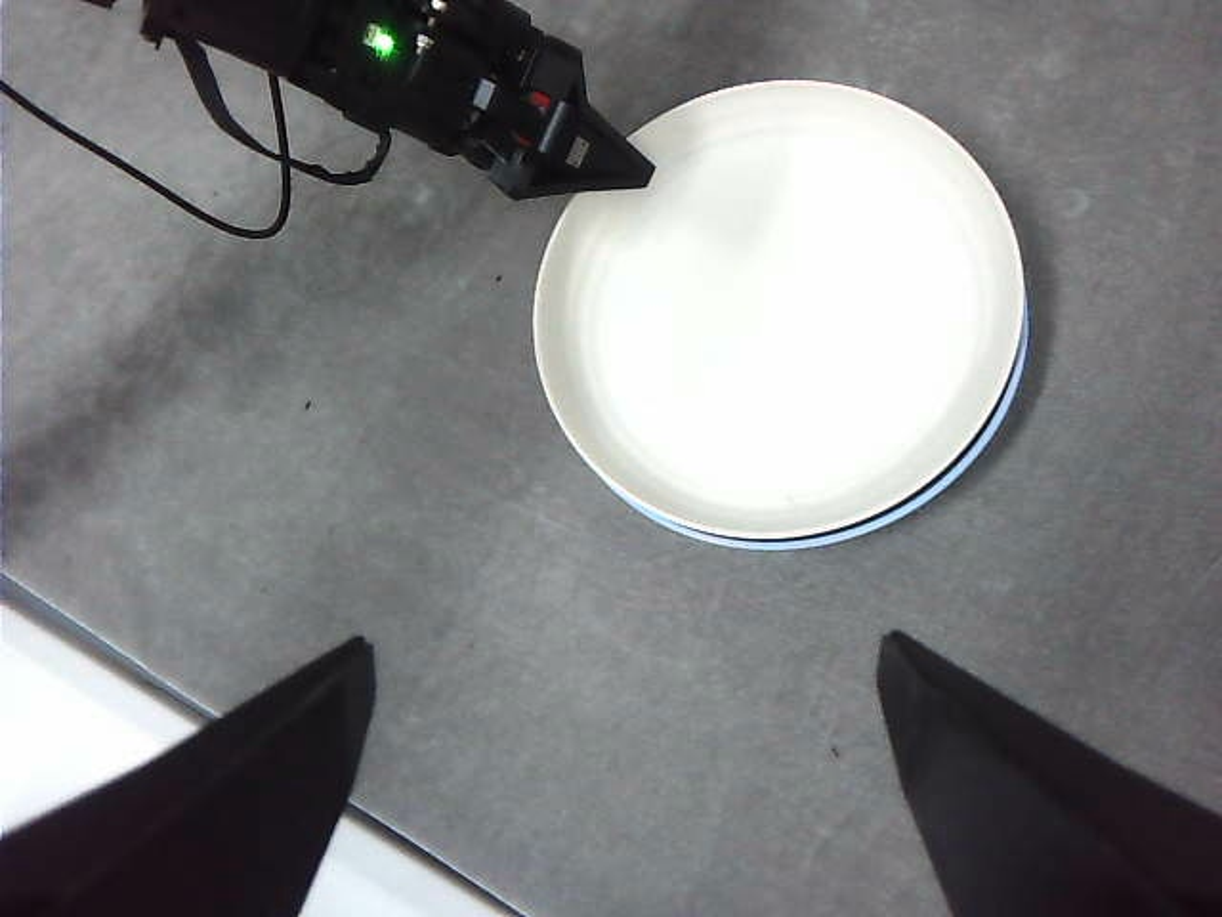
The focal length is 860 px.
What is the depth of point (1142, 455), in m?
0.337
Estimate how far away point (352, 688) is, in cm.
11.3
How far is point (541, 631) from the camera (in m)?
0.378
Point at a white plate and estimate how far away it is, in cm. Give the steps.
Pixel: (778, 329)
Opposite edges: (616, 487), (948, 136)
Apparent span = √((948 − 616)² + (487 − 136)²) = 483 px
Actual span ≈ 20.7 cm
Distance from the camera = focal length × actual span / apparent span = 860 × 20.7 / 483 = 36.9 cm
